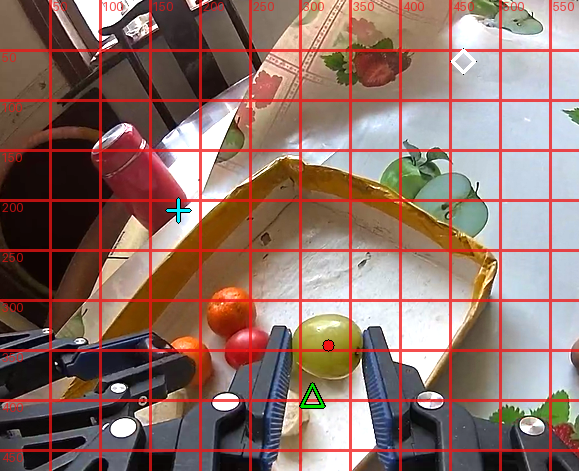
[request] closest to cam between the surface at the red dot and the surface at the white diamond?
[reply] the surface at the red dot
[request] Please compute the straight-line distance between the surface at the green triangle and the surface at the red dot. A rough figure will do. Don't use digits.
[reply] ten centimetres
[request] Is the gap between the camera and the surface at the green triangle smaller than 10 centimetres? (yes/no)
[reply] no
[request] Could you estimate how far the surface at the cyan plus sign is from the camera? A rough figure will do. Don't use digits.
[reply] forty-two centimetres
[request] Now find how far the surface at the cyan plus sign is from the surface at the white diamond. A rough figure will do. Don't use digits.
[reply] thirty-seven centimetres
